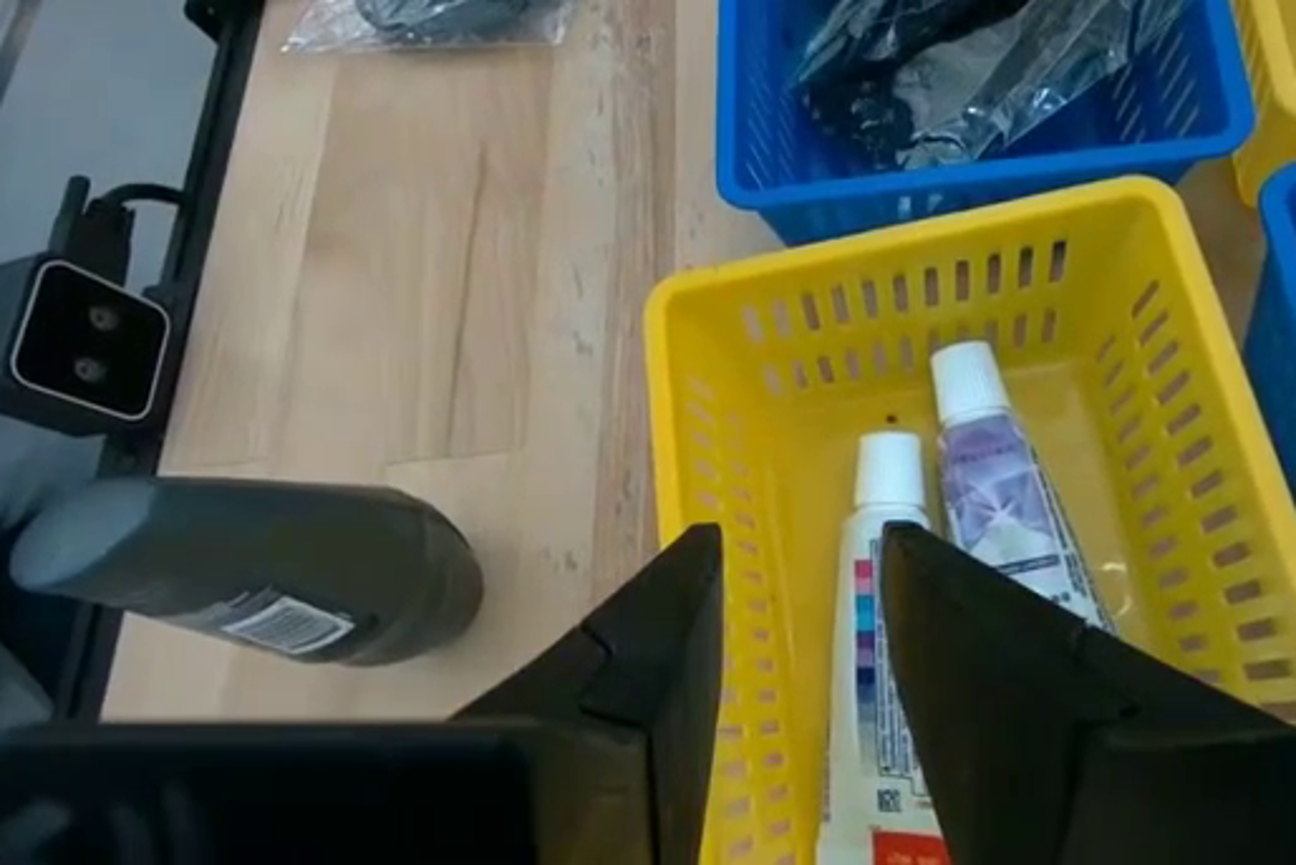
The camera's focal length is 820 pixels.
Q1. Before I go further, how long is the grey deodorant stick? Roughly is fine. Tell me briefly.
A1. That's around 10 cm.

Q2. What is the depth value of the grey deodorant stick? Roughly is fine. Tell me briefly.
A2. Close to 17 cm.

